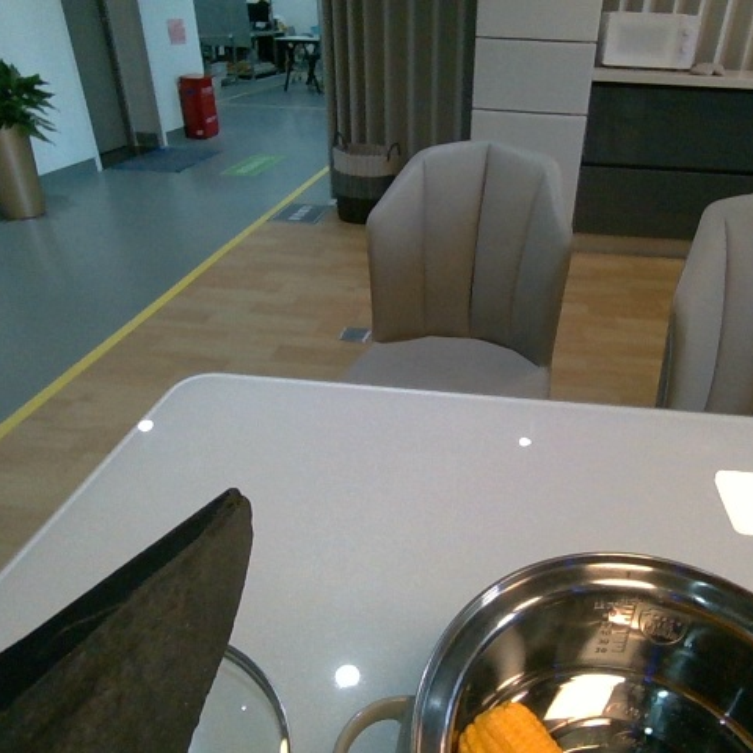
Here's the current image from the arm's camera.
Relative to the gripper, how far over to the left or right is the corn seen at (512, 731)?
2.5 cm right.
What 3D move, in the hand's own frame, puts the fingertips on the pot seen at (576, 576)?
6.6 cm right, 21.1 cm down and 18.4 cm forward.
